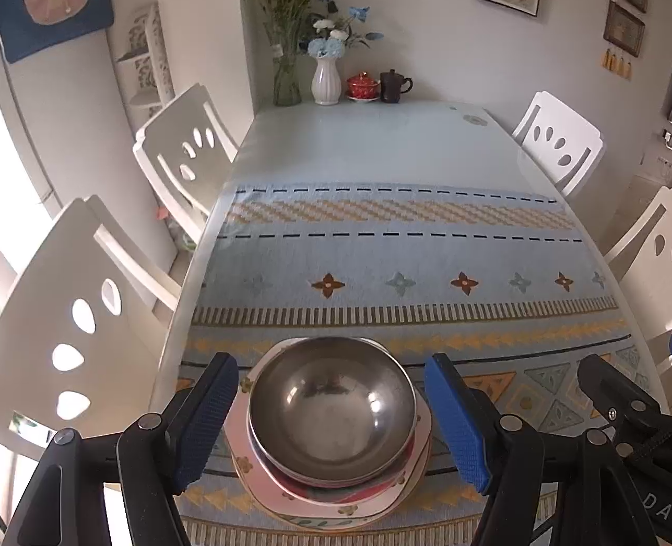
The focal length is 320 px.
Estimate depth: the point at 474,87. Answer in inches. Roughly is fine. I'd say 37 in.
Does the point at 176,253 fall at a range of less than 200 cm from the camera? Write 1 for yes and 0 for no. 1
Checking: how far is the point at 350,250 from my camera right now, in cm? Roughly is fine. It's about 49 cm away.
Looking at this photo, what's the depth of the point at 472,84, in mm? 937 mm, roughly.
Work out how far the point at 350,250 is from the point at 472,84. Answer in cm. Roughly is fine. It's about 92 cm.
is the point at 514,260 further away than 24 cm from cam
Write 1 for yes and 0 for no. 1
